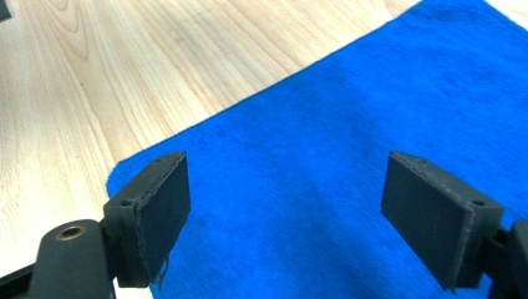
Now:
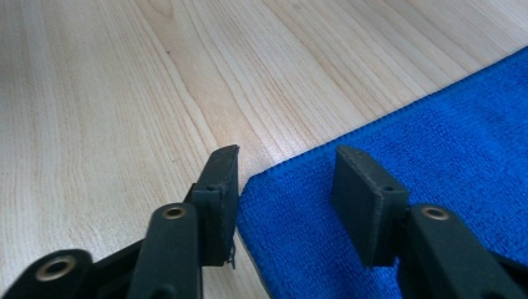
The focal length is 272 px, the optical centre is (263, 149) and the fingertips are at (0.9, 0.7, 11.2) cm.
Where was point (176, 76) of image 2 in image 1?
[85, 100]
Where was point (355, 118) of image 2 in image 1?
[202, 115]
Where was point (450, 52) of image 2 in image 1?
[280, 62]
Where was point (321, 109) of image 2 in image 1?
[181, 112]
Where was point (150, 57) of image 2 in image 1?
[68, 89]
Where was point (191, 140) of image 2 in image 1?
[90, 142]
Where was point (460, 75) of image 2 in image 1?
[283, 77]
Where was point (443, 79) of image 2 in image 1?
[271, 81]
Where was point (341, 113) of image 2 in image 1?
[194, 113]
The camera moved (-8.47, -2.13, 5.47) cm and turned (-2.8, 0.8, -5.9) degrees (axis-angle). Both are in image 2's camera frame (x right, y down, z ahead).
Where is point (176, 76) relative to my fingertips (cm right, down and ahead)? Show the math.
Match in image 1: (85, 100)
Lens distortion: small
Without the rotation = (85, 100) rotated by (2.8, -0.8, 5.9) degrees = (84, 67)
Parallax in x = 84 - 176 = -92 px
Pixels from centre = 84 - 263 = -179 px
Depth = (focal length * move right - pixels from centre * move ahead) / parallax = (272 * (-8.47) - (-179) * 5.47) / (-92) = (-2303.84 - (-979.13)) / (-92) = -1324.71 / (-92) = 14.4 cm
Right of the camera = (x - centre x) * depth / focal length = (176 - 263) * 14.4 / 272 = -4.6 cm
Down from the camera = (y - centre y) * depth / focal length = (76 - 149) * 14.4 / 272 = -3.9 cm
From the fingertips = (right, down, depth) - fingertips = (-4.6, -3.9, 14.4) - (0.9, 0.7, 11.2) = (-5.5, -4.6, 3.2) cm
Between the fingers? no
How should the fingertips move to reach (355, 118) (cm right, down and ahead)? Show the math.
Match in image 1: (202, 115)
Lens distortion: small
Without the rotation = (202, 115) rotated by (2.8, -0.8, 5.9) degrees = (202, 95)
Parallax in x = 202 - 355 = -153 px
Pixels from centre = 202 - 263 = -61 px
Depth = (focal length * move right - pixels from centre * move ahead) / parallax = (272 * (-8.47) - (-61) * 5.47) / (-153) = (-2303.84 - (-333.67)) / (-153) = -1970.17 / (-153) = 12.9 cm
Right of the camera = (x - centre x) * depth / focal length = (355 - 263) * 12.9 / 272 = 4.4 cm
Down from the camera = (y - centre y) * depth / focal length = (118 - 149) * 12.9 / 272 = -1.5 cm
From the fingertips = (right, down, depth) - fingertips = (4.4, -1.5, 12.9) - (0.9, 0.7, 11.2) = (3.5, -2.2, 1.7) cm
Between the fingers? no
